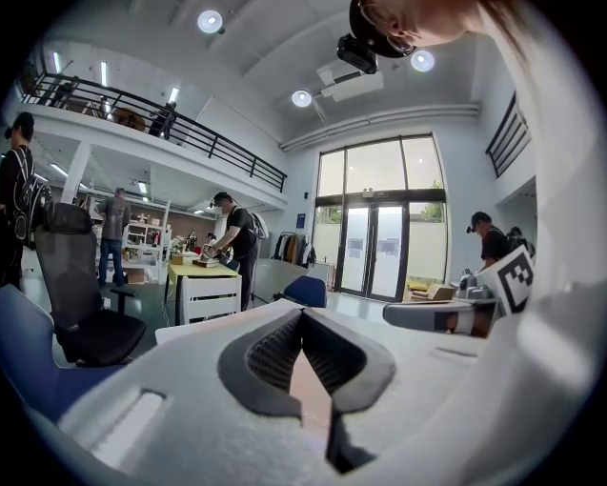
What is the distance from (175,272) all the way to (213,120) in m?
4.082

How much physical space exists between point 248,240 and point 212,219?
22.397 ft

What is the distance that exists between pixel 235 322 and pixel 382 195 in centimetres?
392.0

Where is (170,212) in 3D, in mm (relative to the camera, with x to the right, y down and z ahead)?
(-6241, -1372, 5200)

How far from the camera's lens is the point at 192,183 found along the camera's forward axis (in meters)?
2.968

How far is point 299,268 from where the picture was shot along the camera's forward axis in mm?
3239

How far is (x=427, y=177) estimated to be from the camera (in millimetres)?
2708

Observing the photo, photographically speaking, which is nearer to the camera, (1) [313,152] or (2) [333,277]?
(2) [333,277]

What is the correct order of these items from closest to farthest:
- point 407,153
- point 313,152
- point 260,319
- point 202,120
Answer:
point 260,319 → point 202,120 → point 407,153 → point 313,152

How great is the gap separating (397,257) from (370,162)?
8.940ft

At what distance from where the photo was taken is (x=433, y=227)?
2648mm

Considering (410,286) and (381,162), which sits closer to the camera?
(410,286)

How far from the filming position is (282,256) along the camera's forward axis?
4.001 meters

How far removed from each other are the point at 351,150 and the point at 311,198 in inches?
80.41

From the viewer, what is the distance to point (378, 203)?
3.376 meters

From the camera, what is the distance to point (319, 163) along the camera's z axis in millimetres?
4449

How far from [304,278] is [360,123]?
4.394 metres

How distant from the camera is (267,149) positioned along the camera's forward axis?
428.0 cm

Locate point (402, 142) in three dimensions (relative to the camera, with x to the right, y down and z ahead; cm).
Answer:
(279.8, -280.8, 306.2)

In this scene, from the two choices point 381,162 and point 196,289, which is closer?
point 196,289

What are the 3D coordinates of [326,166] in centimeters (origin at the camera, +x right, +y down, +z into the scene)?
(75.8, -252.7, 436.1)

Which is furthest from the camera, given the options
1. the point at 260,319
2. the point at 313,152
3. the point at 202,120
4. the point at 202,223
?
the point at 202,223

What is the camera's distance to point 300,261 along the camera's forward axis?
371.8 centimetres
